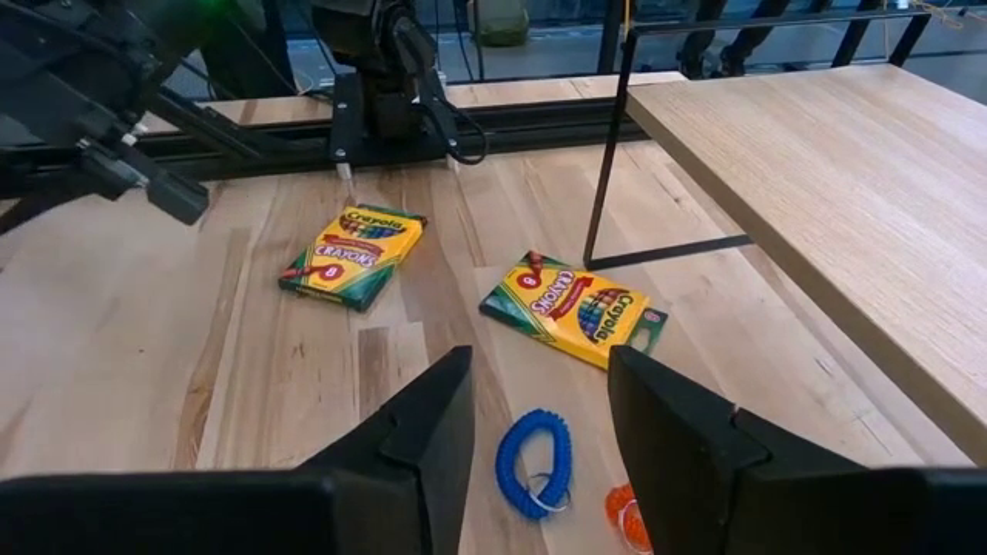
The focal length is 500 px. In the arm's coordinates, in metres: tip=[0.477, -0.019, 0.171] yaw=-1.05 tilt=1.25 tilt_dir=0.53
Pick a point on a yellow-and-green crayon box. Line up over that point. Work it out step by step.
Yellow-and-green crayon box: pixel (563, 306)
Spot straight below the gripper: below the image
Offset right in the image ≈ 0.028 m
Offset up in the image ≈ 0.186 m
Image right, in the arm's axes = (cos(yaw), sin(yaw)) = (cos(-1.05), sin(-1.05)) = (0.498, -0.867)
Image up, in the arm's axes = (-sin(yaw), cos(yaw)) = (0.867, 0.498)
Move = offset right · image right + offset up · image up = 0.028 · (0.498, -0.867) + 0.186 · (0.867, 0.498) = (0.175, 0.068) m
Goal = tip + move = (0.477, -0.019) + (0.175, 0.068) = (0.652, 0.049) m
Length of the move = √(0.175² + 0.068²) = 0.188 m
Already lined up (within 0.02 m)? 0.188 ≥ 0.02, so no
